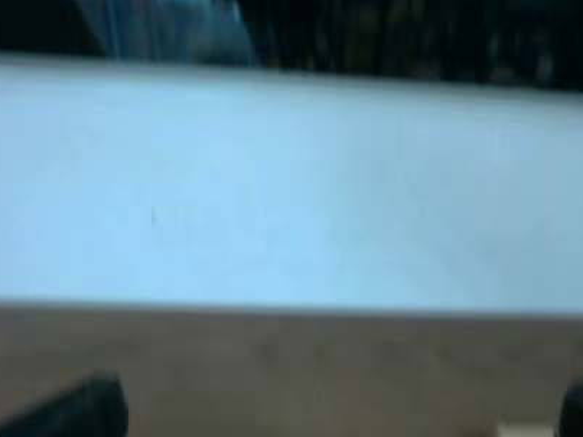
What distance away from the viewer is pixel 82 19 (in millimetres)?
649

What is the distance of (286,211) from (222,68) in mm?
223

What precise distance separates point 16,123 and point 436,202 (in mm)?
614

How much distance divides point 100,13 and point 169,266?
37.3 cm

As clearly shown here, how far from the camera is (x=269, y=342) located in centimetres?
72.9

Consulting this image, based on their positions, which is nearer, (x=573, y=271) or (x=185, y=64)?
(x=185, y=64)

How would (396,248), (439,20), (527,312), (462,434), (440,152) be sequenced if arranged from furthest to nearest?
1. (527,312)
2. (396,248)
3. (440,152)
4. (439,20)
5. (462,434)

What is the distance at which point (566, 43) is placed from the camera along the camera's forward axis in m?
0.636

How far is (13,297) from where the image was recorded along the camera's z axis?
2.653ft

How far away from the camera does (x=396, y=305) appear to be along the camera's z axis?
80.2 centimetres

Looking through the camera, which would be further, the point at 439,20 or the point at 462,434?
the point at 439,20

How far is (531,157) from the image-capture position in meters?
0.683

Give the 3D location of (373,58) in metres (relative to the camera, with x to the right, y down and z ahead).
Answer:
(0.115, -0.223, 0.653)

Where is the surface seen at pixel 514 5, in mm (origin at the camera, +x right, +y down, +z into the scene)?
(304, -291, 618)

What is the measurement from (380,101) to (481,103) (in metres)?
0.146

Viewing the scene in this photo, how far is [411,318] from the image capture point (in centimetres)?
78.2

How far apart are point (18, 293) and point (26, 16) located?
430 mm

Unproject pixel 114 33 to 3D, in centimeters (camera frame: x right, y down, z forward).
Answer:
(-23.2, -24.4, 65.4)

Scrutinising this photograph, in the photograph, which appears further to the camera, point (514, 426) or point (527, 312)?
point (527, 312)

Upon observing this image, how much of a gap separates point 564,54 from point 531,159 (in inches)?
6.09

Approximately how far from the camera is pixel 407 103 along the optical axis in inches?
25.69

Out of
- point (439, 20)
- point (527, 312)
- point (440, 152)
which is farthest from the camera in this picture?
point (527, 312)

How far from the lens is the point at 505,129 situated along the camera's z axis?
665 mm
